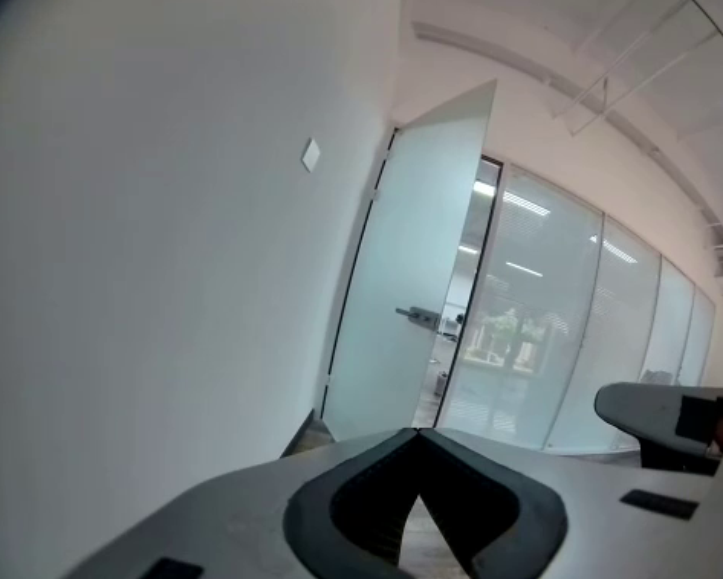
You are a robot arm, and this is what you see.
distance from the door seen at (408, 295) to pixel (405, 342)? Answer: ~228 millimeters
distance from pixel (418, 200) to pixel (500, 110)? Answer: ~1427 millimeters
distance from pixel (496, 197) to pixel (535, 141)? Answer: ~738 millimeters
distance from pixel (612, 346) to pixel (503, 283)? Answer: ~1337 millimeters
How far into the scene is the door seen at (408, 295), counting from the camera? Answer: Somewhere near 1085 millimeters.
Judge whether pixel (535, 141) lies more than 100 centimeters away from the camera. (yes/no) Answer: Yes.
